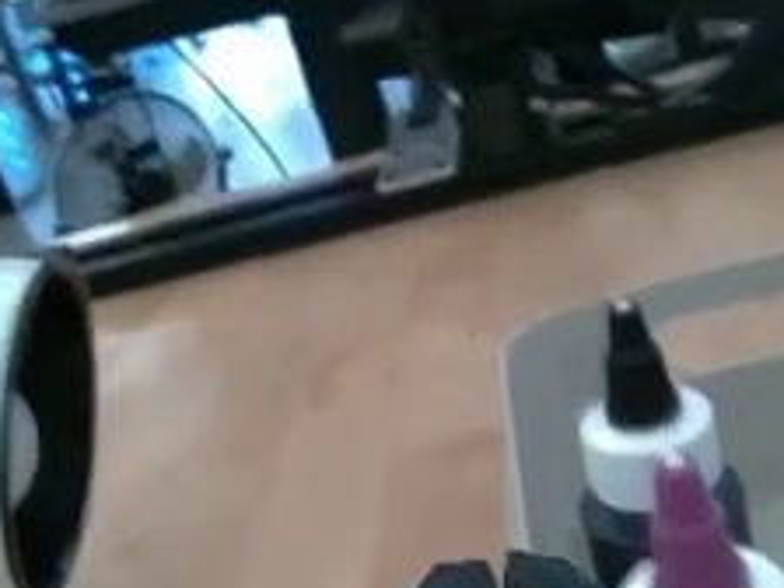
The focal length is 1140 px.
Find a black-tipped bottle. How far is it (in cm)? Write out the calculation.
Position in the image: (649, 421)
Endpoints: (581, 456), (713, 409)
Apparent size = sqrt((713 - 581)^2 + (456 - 409)^2) = 140 px
Actual size ≈ 2.9 cm
Distance = focal length * actual size / apparent size = 1140 * 2.9 / 140 = 23.6 cm
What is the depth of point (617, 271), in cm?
55.3
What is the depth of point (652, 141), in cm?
68.8
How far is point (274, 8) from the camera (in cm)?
115.0
